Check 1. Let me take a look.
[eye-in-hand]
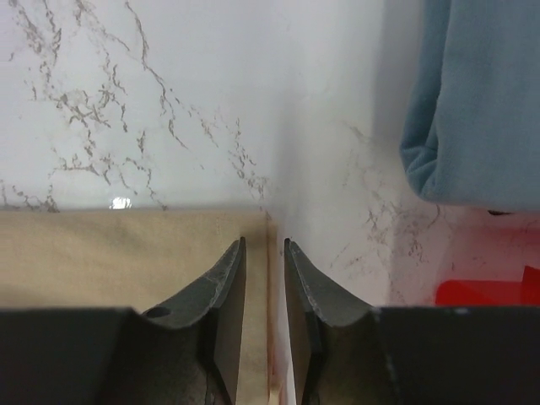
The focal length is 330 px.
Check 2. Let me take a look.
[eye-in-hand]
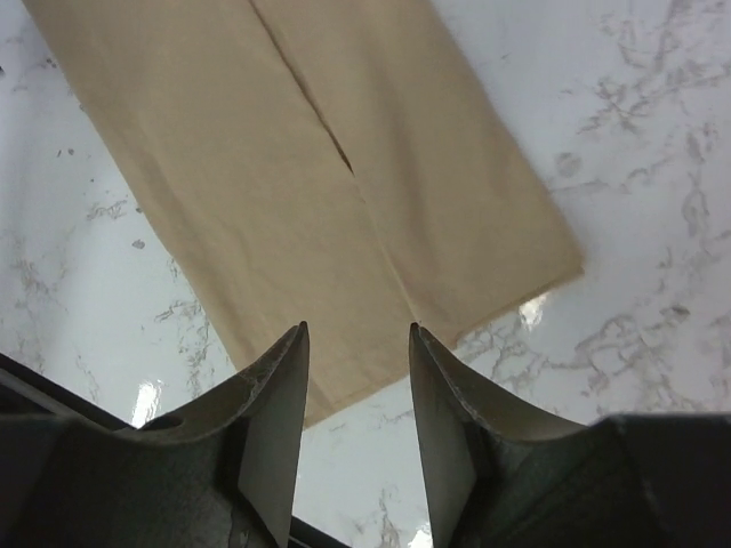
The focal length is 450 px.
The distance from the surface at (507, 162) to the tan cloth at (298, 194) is 5 inches.
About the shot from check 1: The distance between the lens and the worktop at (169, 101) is 6 inches.
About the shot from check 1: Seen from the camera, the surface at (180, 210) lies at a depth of 6 inches.
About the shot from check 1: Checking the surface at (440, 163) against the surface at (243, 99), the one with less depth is the surface at (440, 163).
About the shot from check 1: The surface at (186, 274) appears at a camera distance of 7 inches.
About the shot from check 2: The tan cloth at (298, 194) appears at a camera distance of 11 inches.
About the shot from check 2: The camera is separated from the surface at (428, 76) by 10 inches.
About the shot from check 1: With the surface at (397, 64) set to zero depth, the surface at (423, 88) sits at -1 inch.
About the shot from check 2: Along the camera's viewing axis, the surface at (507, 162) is 10 inches out.
